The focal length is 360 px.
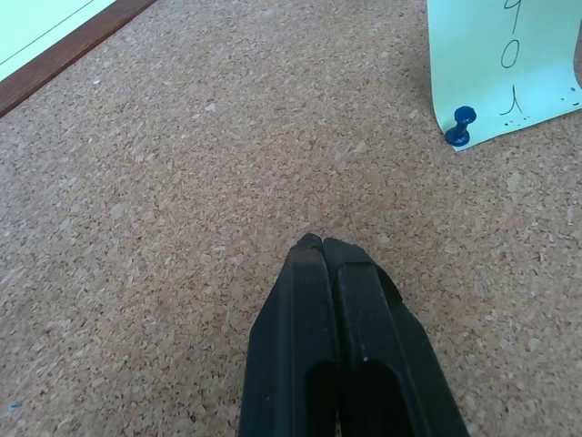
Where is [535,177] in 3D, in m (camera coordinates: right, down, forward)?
(0.078, -0.014, 0.113)

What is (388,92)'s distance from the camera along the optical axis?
0.454ft

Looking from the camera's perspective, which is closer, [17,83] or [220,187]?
[220,187]

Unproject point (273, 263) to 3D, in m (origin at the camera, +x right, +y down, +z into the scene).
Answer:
(-0.005, 0.013, 0.107)

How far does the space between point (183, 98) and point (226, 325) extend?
0.097m

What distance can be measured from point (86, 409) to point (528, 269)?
0.124 meters

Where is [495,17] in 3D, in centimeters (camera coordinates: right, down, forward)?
(6.5, -6.5, 11.2)

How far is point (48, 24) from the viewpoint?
19.7 centimetres

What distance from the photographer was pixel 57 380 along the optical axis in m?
0.096

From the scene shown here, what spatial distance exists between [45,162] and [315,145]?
0.104 meters

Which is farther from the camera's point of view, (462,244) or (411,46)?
(411,46)

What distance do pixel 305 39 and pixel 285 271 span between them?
0.402 ft

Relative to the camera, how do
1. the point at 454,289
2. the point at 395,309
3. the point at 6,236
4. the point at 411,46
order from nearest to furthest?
the point at 395,309, the point at 454,289, the point at 6,236, the point at 411,46

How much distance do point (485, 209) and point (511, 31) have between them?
0.198 ft

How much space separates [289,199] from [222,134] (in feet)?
0.132

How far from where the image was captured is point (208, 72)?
0.508 ft

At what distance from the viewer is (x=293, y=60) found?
0.502 ft

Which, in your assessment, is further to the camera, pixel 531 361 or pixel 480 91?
pixel 480 91

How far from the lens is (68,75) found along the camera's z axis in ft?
0.538

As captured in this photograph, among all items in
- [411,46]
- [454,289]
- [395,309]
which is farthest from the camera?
[411,46]

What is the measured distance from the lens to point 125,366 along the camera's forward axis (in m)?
0.096

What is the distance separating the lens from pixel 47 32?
0.192 meters

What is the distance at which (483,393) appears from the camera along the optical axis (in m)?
0.085
